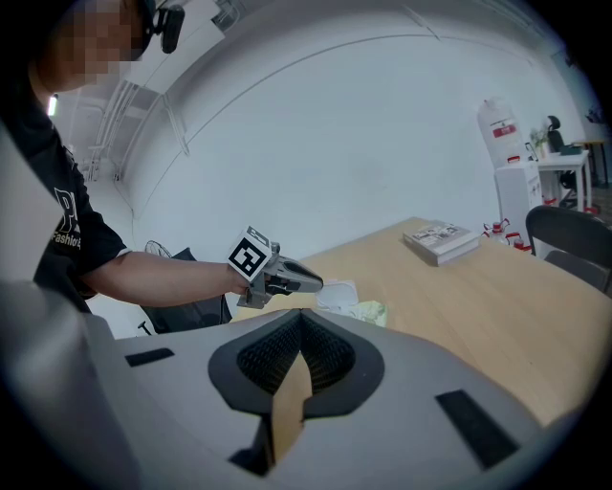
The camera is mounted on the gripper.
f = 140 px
Distance of the spot at (426, 226) from the lens? Answer in a sentence.
Answer:
The spot at (426, 226) appears at a camera distance of 20.2 in.
Which sits in front relative to the camera, the spot at (335, 193) or the spot at (427, 286)? Answer in a sentence.
Answer:
Between the spot at (335, 193) and the spot at (427, 286), the one closer to the camera is the spot at (427, 286).
How far from the spot at (426, 226) is the spot at (427, 286)? Answer in a sentence.
Answer:
The spot at (427, 286) and the spot at (426, 226) are 13.9 in apart.
Estimate depth: the spot at (254, 110). Answer in a sentence.
Answer:
The spot at (254, 110) has a depth from the camera of 33.2 in.
Where along the depth axis is the spot at (351, 152), counting from the camera? Answer in a sentence.
Answer:
In camera coordinates, the spot at (351, 152) has a depth of 31.8 in.
Depth estimate for the spot at (246, 335), please. Answer in a sentence.
Answer:
Judging by eye, the spot at (246, 335) is 2.6 in from the camera.
